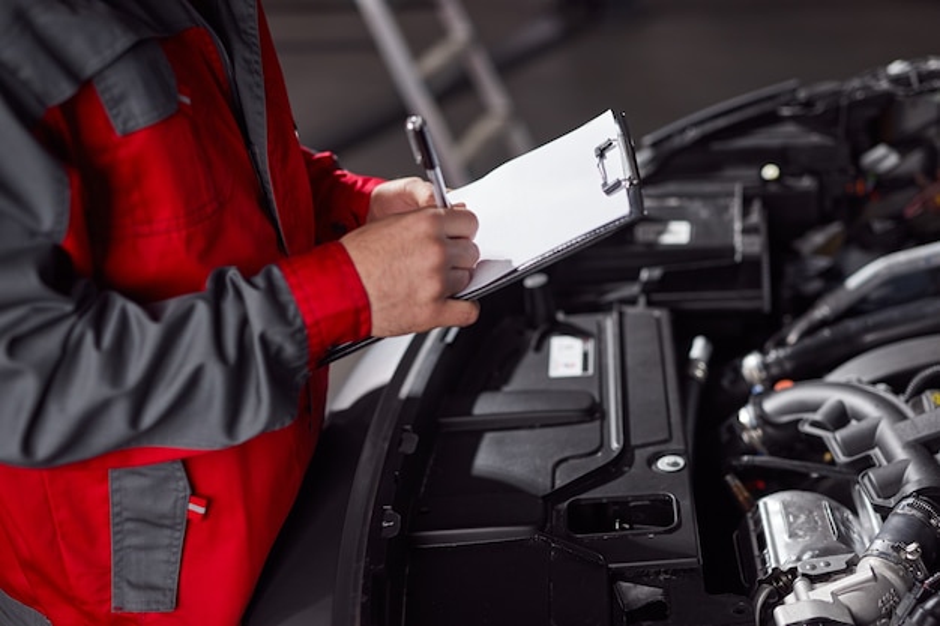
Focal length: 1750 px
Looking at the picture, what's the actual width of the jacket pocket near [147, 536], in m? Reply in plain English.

Just about 0.06 m.

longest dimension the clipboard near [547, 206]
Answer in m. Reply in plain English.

0.32 m.

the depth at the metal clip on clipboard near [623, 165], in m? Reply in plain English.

It's 1.43 m away.

